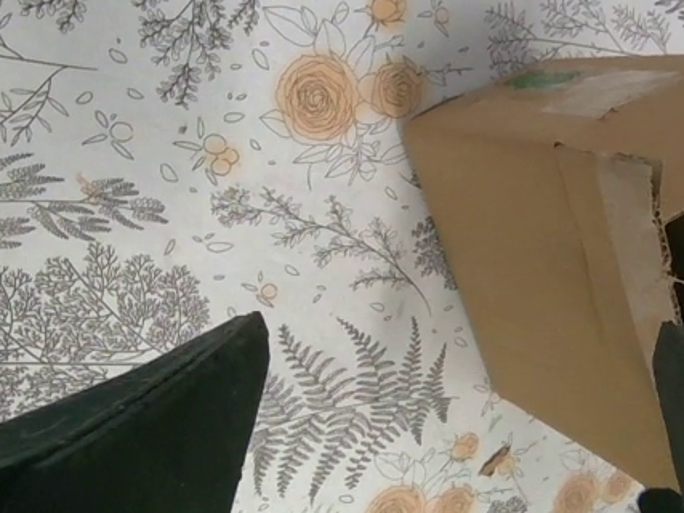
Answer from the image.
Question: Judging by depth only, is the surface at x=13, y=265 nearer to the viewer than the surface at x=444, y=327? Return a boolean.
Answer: True

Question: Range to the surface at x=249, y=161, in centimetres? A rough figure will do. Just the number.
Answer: 32

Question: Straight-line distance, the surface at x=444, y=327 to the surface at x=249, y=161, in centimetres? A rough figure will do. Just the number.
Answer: 14

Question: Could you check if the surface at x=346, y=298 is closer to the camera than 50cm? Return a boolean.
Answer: True

